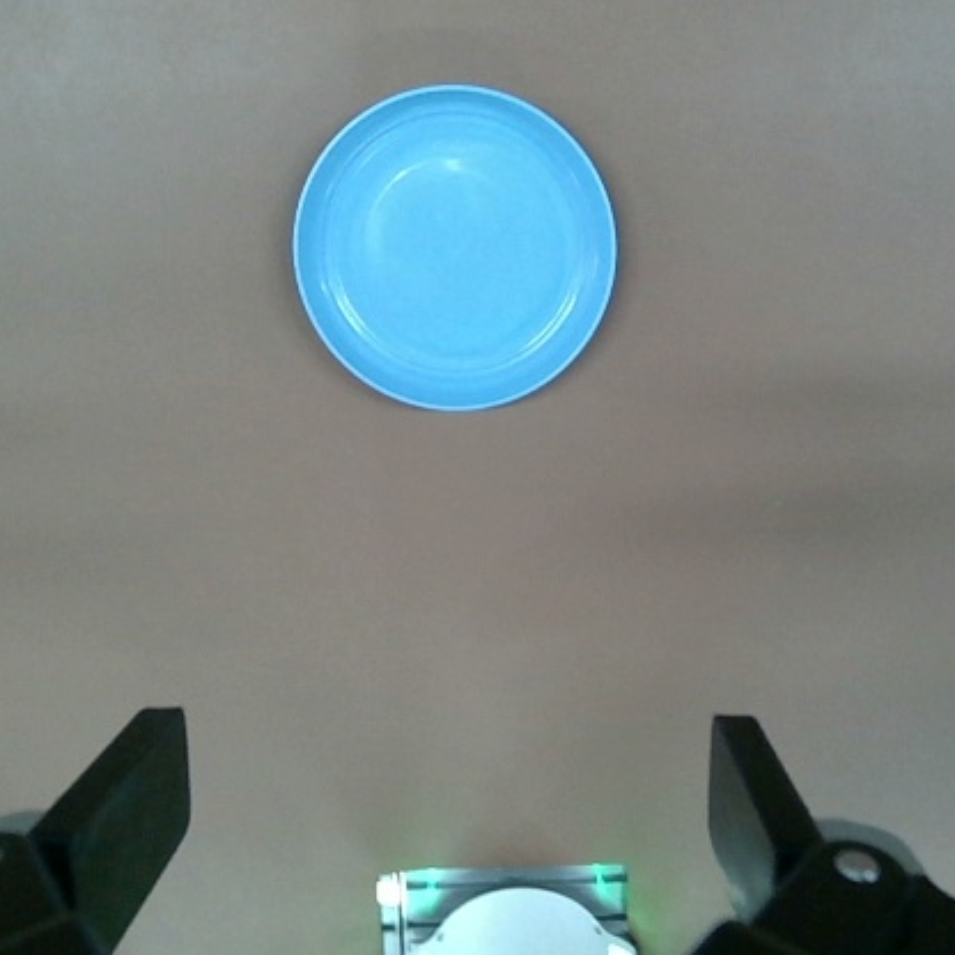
<question>How far left/right, up/down and in/out from the fingertips is the light-blue plate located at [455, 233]?
A) 23 millimetres to the left, 123 millimetres up and 420 millimetres forward B) 23 millimetres to the left, 123 millimetres down and 420 millimetres forward C) 23 millimetres to the right, 123 millimetres up and 420 millimetres forward D) 23 millimetres to the right, 123 millimetres down and 420 millimetres forward</question>
<answer>A) 23 millimetres to the left, 123 millimetres up and 420 millimetres forward</answer>
